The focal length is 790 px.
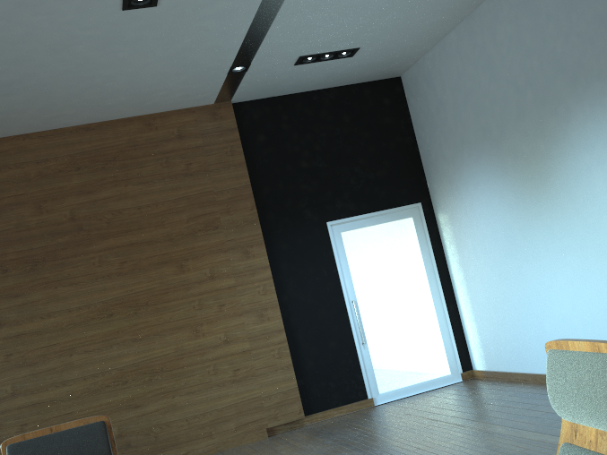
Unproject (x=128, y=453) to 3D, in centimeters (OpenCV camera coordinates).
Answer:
(-180, 233, 813)

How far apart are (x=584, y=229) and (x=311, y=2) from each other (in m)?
2.99

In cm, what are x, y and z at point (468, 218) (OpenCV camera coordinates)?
(181, -10, 869)

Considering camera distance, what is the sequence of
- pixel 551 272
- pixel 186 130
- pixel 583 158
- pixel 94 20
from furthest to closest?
pixel 186 130, pixel 551 272, pixel 583 158, pixel 94 20

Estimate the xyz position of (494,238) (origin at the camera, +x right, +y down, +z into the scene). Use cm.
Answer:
(198, 12, 823)

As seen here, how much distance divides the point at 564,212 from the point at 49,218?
510 centimetres

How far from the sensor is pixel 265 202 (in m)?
8.99

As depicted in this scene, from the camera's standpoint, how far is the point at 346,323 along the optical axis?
355 inches

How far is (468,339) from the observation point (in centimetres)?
927

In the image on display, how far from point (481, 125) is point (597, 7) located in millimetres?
2124

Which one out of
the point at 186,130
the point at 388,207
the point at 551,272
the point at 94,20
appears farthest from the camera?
the point at 388,207

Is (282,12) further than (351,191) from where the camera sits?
No

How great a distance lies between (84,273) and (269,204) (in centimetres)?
215

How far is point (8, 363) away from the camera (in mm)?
7983

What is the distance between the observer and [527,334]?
7.97 m

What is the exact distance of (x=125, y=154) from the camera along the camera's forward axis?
858 cm

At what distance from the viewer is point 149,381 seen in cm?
829

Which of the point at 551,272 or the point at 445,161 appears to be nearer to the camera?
the point at 551,272

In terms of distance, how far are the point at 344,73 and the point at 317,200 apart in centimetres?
145

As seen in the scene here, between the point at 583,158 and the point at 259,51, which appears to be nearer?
the point at 583,158

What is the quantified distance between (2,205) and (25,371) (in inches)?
67.4

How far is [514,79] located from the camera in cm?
732

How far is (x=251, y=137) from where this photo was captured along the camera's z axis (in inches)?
357
